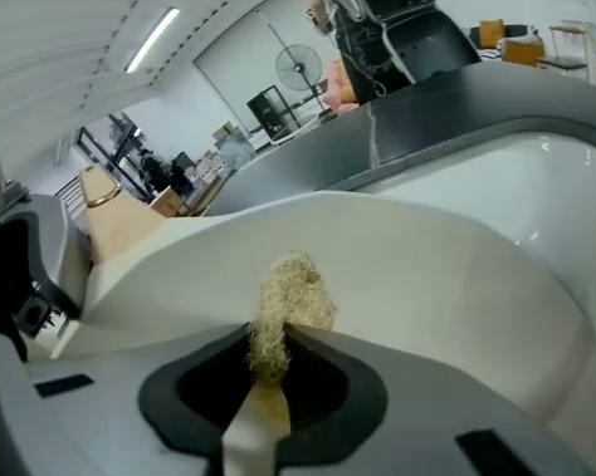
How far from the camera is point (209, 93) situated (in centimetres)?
314.2

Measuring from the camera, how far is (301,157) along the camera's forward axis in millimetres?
217

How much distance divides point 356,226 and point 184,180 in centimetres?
484.0

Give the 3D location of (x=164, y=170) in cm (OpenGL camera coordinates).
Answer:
(-315.2, 163.5, -368.1)

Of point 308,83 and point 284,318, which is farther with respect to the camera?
point 308,83

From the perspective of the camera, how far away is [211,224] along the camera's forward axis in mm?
104

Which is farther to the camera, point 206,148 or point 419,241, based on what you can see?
point 206,148

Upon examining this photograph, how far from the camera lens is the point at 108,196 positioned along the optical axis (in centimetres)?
9.6

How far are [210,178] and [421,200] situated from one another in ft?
14.69

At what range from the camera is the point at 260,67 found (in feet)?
9.52

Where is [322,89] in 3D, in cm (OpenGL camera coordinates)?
(55.1, 281.6, -308.7)

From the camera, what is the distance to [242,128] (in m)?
3.78

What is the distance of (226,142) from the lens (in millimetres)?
3589

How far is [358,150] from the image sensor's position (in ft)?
0.53

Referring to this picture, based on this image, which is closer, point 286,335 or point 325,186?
point 286,335

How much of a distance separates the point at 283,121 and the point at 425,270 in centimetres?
397.9

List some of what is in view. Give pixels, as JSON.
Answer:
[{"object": "tan scrubber", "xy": [291, 295]}]

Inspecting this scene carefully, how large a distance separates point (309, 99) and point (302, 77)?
55.4 cm
